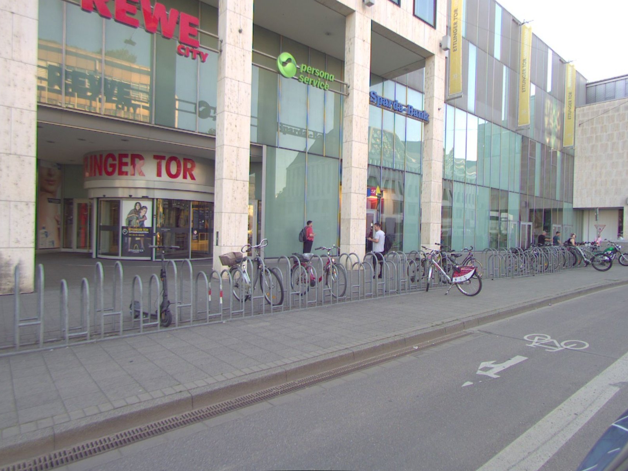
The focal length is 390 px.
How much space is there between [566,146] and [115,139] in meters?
38.8

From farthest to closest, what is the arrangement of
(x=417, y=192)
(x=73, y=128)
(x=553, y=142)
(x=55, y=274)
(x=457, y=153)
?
(x=553, y=142), (x=457, y=153), (x=417, y=192), (x=73, y=128), (x=55, y=274)

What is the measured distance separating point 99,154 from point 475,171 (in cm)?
2218

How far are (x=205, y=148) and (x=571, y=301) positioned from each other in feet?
40.4

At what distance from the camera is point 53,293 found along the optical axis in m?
8.00

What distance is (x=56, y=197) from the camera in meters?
18.7

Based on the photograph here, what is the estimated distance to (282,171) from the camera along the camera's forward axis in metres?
16.1

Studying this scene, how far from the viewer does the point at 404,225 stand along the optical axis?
70.0 feet

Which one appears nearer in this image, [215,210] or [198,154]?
[215,210]

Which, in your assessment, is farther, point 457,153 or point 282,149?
point 457,153

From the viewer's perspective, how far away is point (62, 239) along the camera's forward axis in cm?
1914

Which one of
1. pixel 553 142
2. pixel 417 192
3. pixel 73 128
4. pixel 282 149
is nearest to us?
pixel 73 128

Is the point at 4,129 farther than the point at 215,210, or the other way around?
the point at 215,210

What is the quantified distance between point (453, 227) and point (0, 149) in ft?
74.4

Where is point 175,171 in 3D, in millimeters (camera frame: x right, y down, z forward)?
(-5452, -2435, 15277)

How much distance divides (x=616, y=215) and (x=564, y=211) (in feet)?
15.3

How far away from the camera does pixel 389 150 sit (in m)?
20.5

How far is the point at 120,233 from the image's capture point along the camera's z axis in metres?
15.3

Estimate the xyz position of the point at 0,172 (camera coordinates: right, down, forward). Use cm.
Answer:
(-624, -121, 769)

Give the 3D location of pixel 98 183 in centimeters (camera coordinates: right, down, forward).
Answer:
(-841, -194, 1515)

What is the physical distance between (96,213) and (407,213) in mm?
15910

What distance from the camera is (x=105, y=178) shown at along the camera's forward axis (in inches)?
590

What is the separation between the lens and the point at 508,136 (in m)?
29.1
